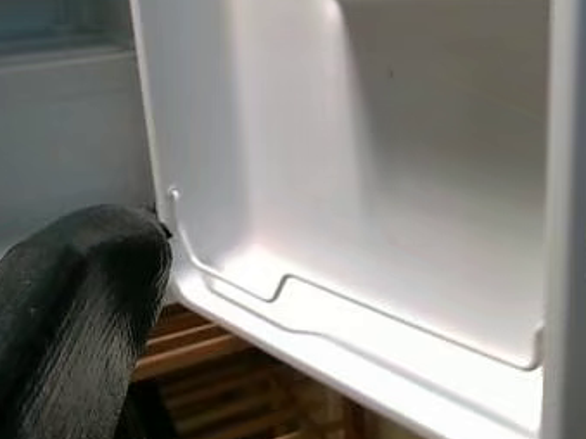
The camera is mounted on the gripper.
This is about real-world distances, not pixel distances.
[request] How far is point (393, 254) from point (446, 370)? Tell me briefly.
[reply] As the crow flies, point (393, 254) to point (446, 370) is 82 millimeters.
[request] What distance separates point (246, 123) from the camera? Tell me briefly.
[reply] In camera coordinates, point (246, 123) has a depth of 508 millimeters.
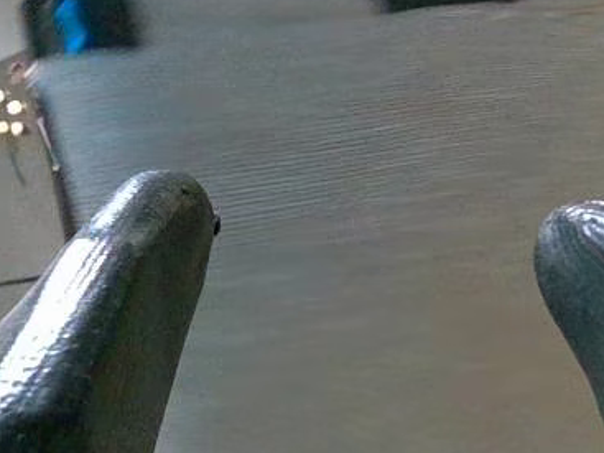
[request] How far is point (97, 297) from point (124, 351)? Tell me briefly.
[reply] As the crow flies, point (97, 297) to point (124, 351) is 6 millimeters.
[request] What distance separates point (124, 351) from the camera? Tell me briefly.
[reply] In camera coordinates, point (124, 351) has a depth of 68 millimeters.
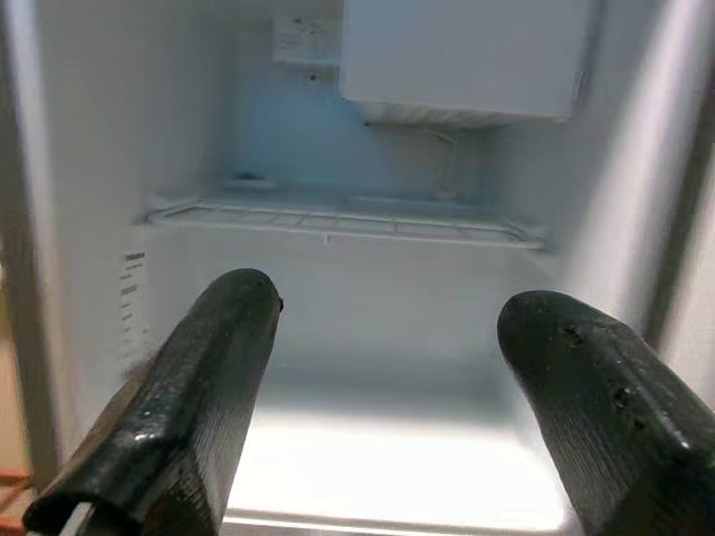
[request] How far is point (150, 281) from point (679, 109)? Tell me briefly.
[reply] As the crow flies, point (150, 281) to point (679, 109) is 401 millimeters.
[request] What distance separates point (474, 433) from the camera? Tell me briefly.
[reply] In camera coordinates, point (474, 433) has a depth of 416 millimeters.
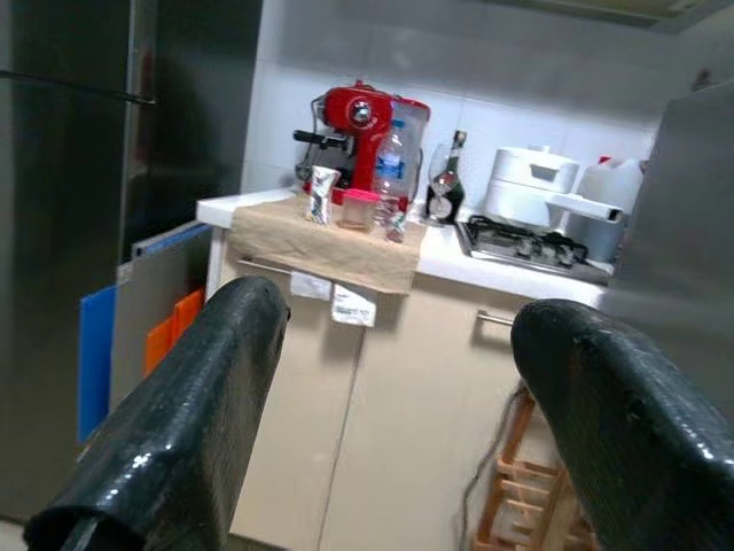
[request] How far is point (564, 161) from point (95, 324)? Tell me briefly.
[reply] As the crow flies, point (564, 161) to point (95, 324) is 962 millimeters.
[request] What distance separates point (427, 129) from the camera? Tell me briefly.
[reply] In camera coordinates, point (427, 129) has a depth of 1257 millimeters.
